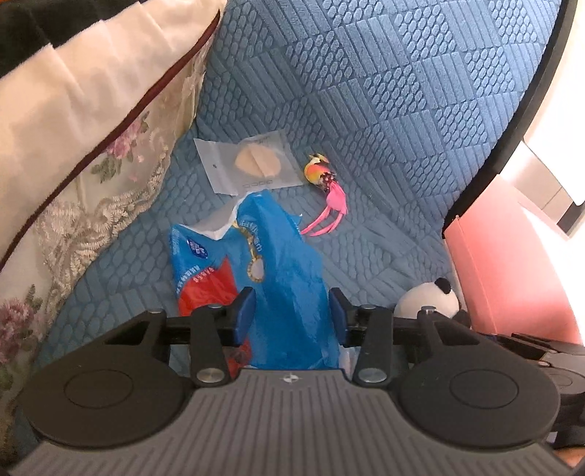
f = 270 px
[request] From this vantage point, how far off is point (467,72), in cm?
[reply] approximately 21.9 cm
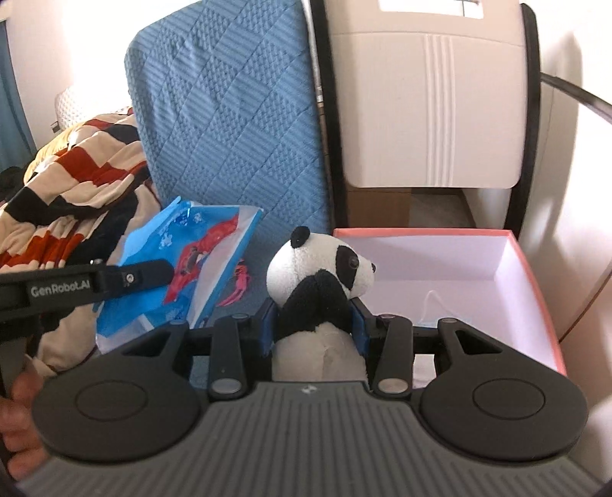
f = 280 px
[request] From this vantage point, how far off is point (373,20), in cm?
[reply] approximately 29.0 cm
